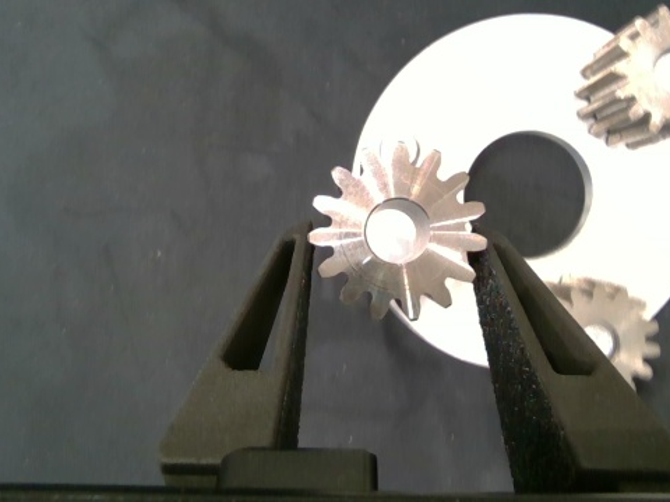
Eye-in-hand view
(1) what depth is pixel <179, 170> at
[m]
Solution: about 0.189 m
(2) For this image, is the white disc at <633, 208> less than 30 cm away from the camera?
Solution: yes
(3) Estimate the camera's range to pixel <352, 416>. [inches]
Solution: about 7.5 in
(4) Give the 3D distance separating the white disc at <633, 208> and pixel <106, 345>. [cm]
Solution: about 22.2 cm
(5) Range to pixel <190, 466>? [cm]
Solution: about 6.5 cm
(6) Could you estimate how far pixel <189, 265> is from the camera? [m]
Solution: about 0.191 m
